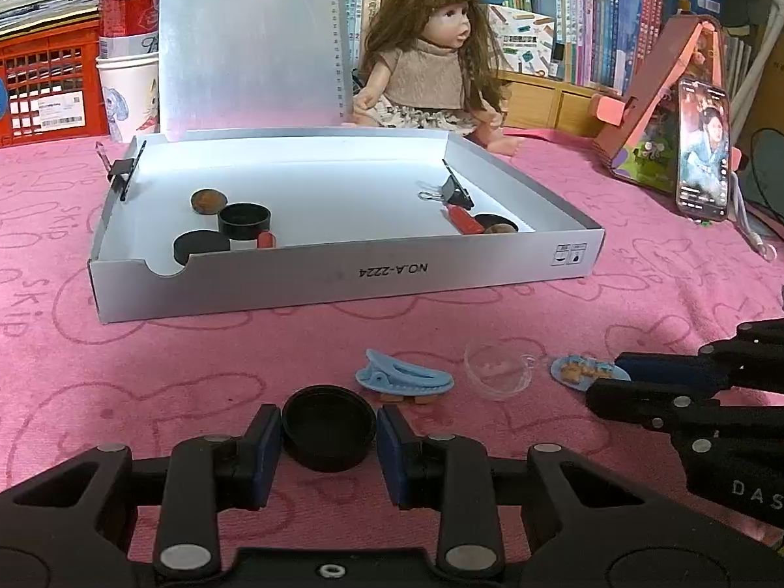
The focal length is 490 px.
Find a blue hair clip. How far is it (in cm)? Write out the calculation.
Pixel: (403, 379)
Edge pixels: (363, 368), (445, 393)
Span in the image = sqrt((445 - 363)^2 + (393 - 368)^2) = 86 px
Physical span: about 3.5 cm
Depth = focal length * physical span / span in the image = 490 * 3.5 / 86 = 19.9 cm
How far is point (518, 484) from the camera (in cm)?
9.0
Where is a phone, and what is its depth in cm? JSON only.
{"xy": [703, 149], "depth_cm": 42.7}
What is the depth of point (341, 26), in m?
0.520
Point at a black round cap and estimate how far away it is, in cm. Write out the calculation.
Pixel: (330, 434)
Edge pixels: (328, 384), (328, 472)
Span in the image = 472 - 384 = 88 px
Physical span: about 3.1 cm
Depth = focal length * physical span / span in the image = 490 * 3.1 / 88 = 17.3 cm
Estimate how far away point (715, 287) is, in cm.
31.1
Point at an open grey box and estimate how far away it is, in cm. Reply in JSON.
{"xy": [354, 279], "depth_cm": 24.3}
